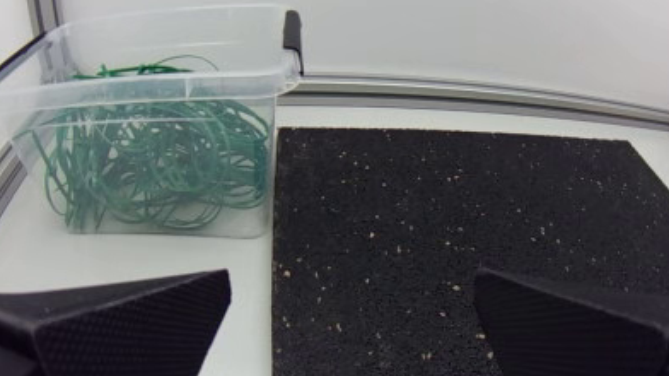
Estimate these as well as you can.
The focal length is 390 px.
From the viewpoint of this photo, the straight frame rails at column 504, row 91 is 583 mm away.
Comparing how far the spot at column 536, row 339 and the spot at column 98, row 64 are from the camera, the nearer is the spot at column 536, row 339.
Between the spot at column 321, row 327 and the spot at column 261, row 277, the one that lies farther from the camera is the spot at column 261, row 277.
Depth-wise, of the spot at column 198, row 4 and the spot at column 157, row 47, the nearer is the spot at column 157, row 47.
From the viewpoint of this photo, the spot at column 79, row 28 is 344 mm away.
Measured point to point, the straight frame rails at column 504, row 91 and the spot at column 79, row 28 are 622 mm apart.
